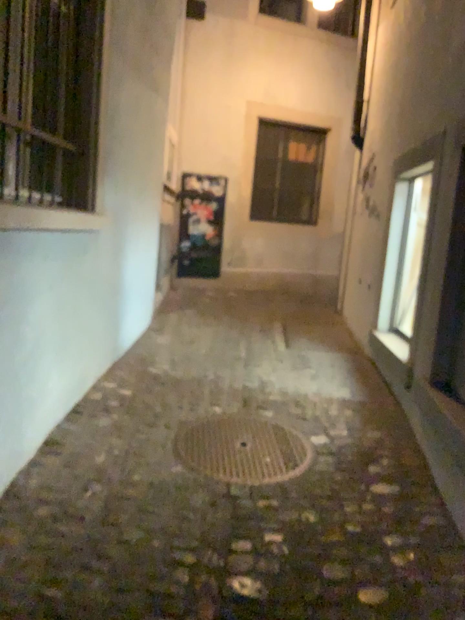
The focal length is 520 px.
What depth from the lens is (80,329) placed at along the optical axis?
9.64 feet

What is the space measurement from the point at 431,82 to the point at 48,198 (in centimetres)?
223

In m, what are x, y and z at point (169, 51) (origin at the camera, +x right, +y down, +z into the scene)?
(-0.52, -2.11, 4.38)

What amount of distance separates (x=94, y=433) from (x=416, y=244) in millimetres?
2157

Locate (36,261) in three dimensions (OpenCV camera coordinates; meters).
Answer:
(-0.86, -0.18, 2.32)

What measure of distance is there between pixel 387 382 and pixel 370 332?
35.7 inches

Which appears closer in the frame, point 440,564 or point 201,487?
point 440,564

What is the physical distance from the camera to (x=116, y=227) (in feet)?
11.5

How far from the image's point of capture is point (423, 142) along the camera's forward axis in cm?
309

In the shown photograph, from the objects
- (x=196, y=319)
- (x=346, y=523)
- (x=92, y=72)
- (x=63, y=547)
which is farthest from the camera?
(x=196, y=319)

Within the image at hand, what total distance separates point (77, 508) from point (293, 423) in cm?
132

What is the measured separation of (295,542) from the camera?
1.90 metres

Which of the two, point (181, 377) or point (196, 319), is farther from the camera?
point (196, 319)

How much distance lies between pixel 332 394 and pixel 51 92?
7.73 feet

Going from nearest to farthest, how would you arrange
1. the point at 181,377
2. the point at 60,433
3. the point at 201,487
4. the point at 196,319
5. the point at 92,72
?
the point at 201,487 → the point at 60,433 → the point at 92,72 → the point at 181,377 → the point at 196,319

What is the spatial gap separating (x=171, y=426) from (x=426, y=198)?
190cm

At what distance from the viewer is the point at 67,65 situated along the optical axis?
2.72m

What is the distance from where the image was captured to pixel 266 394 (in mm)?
3316

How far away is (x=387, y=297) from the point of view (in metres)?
3.92

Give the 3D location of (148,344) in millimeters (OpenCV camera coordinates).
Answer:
(-654, 317, 4086)

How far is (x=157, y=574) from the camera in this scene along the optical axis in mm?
1699

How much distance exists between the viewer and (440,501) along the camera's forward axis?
2.15 metres
